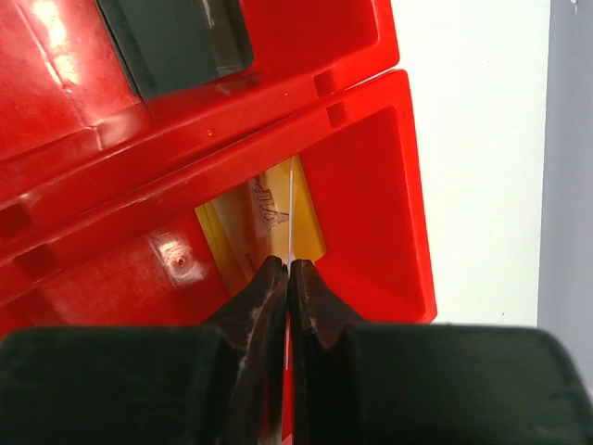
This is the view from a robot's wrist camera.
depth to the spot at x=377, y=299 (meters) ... 0.189
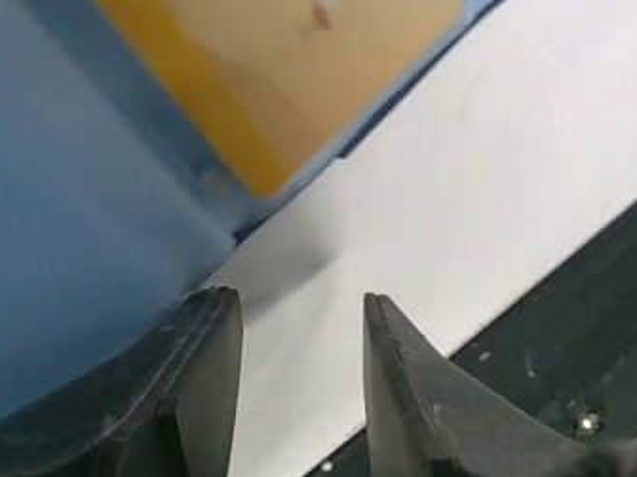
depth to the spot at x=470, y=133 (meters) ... 0.173
